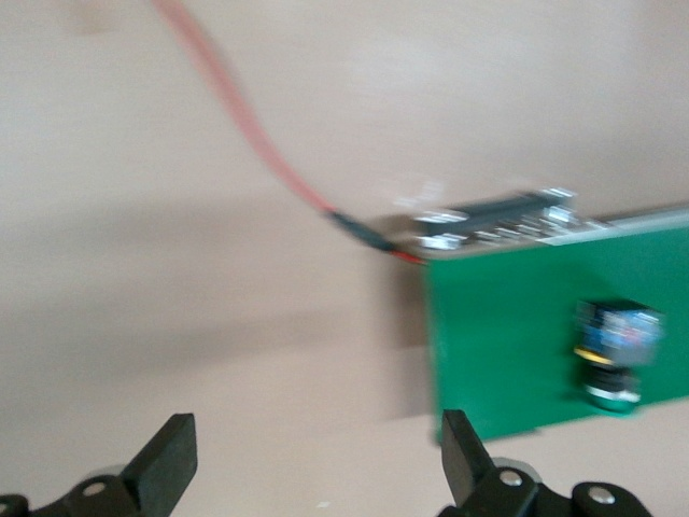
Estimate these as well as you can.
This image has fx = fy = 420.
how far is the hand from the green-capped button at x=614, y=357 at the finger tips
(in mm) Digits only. 227
